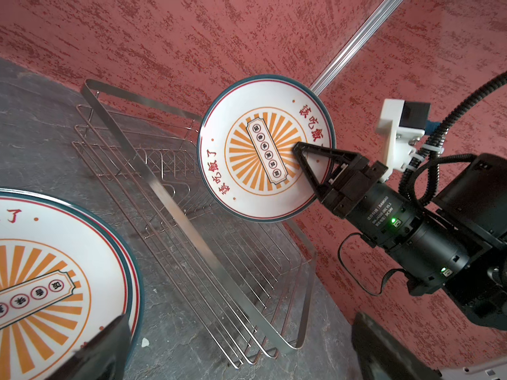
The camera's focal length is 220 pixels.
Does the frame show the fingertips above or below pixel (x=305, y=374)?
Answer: above
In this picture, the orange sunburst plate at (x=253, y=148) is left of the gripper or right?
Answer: right
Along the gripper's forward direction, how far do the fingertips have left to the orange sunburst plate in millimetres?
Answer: 240 mm
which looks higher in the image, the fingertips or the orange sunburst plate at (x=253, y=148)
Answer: the orange sunburst plate at (x=253, y=148)
